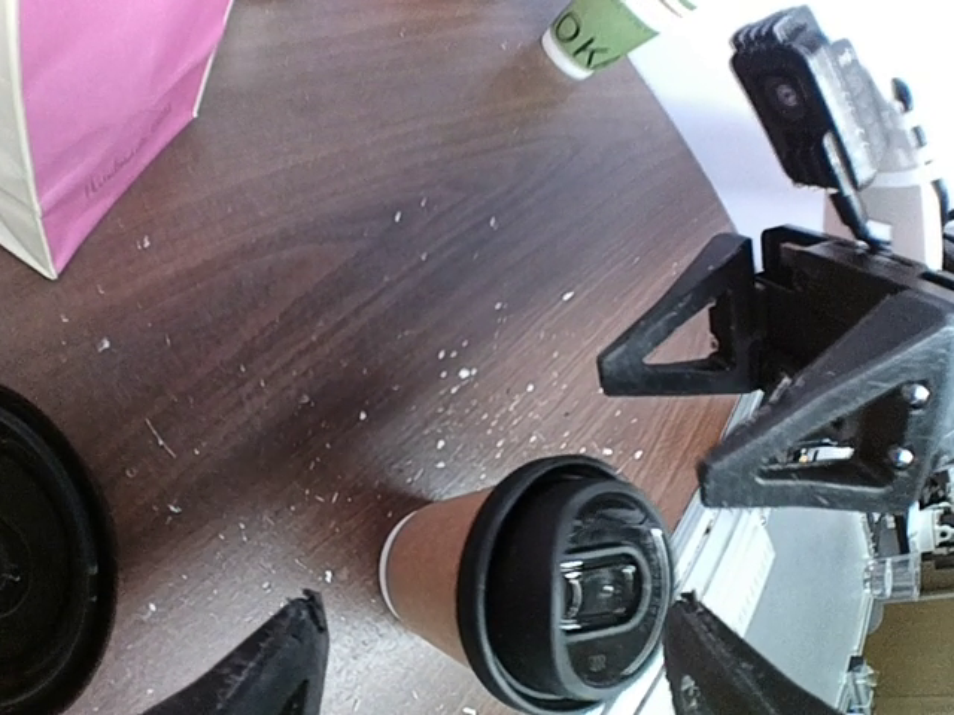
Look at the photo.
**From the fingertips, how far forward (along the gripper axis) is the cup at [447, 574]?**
4.2 cm.

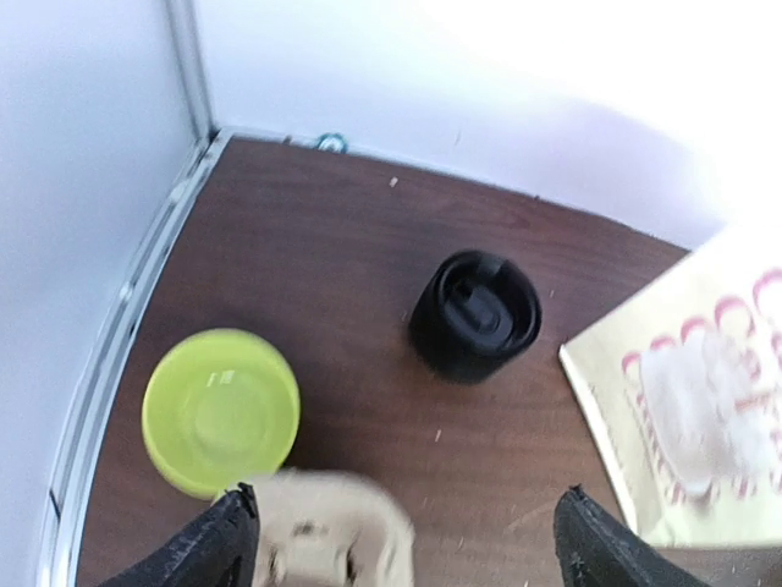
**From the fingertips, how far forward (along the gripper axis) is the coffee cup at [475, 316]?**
21.7 cm.

